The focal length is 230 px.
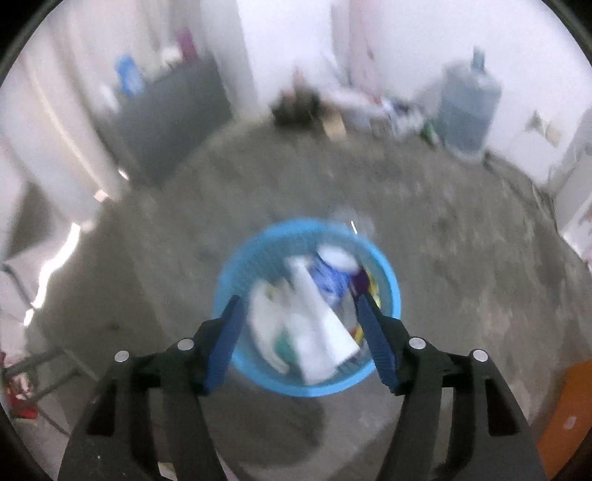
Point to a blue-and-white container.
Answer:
(333, 270)

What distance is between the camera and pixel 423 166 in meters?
0.681

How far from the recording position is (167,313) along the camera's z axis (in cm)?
47.7

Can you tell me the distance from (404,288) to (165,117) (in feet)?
3.204

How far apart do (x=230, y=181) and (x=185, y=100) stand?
43.8cm

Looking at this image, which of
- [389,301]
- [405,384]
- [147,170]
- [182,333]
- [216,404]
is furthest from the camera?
[147,170]

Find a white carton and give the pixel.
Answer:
[318,321]

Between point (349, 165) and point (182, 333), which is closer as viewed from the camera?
point (182, 333)

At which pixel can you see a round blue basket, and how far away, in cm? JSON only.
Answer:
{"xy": [384, 273], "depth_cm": 27.9}

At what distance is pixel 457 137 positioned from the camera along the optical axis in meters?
0.682

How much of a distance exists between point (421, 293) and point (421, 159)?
0.513 m

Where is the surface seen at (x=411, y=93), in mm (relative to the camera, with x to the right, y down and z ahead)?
(549, -743, 846)

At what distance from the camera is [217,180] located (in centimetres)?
73.3

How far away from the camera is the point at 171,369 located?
0.060 metres

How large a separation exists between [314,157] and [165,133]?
23.47 inches

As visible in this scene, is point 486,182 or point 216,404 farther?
point 486,182

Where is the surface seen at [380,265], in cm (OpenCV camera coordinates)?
(10.4, 3.0, 28.5)

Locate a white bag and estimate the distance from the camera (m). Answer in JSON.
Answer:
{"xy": [266, 313], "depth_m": 0.327}

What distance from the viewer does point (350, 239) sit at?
1.040 feet

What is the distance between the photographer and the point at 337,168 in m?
0.698

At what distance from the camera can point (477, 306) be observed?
0.414 meters
